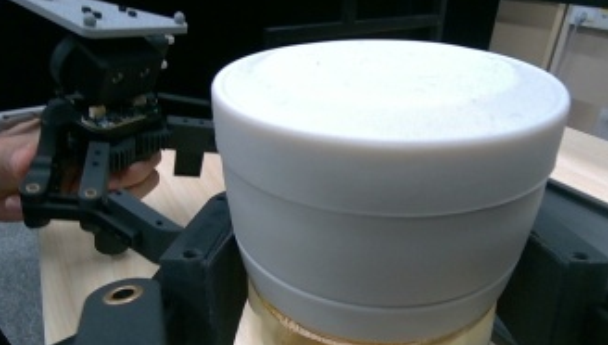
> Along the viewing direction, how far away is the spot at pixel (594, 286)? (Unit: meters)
0.065 meters
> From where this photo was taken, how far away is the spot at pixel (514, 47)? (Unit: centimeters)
164.3 centimeters
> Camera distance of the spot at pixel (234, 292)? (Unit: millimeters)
80 millimeters
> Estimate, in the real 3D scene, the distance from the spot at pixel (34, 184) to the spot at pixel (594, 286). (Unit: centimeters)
21.8 centimeters
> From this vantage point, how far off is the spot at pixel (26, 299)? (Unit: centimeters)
109.1 centimeters
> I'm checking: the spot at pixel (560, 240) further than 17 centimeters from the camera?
No
